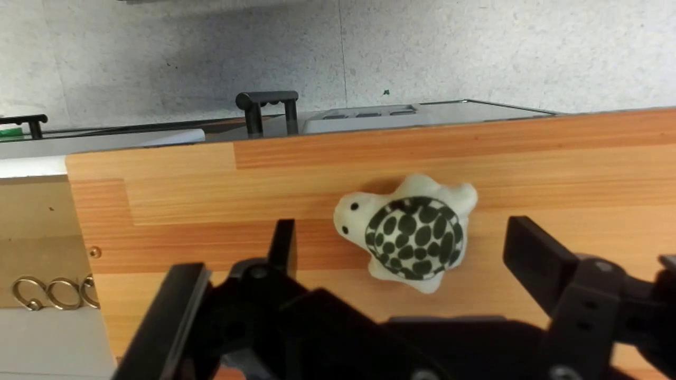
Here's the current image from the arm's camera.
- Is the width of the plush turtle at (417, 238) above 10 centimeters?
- no
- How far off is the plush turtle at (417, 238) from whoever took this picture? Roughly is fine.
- 7 inches
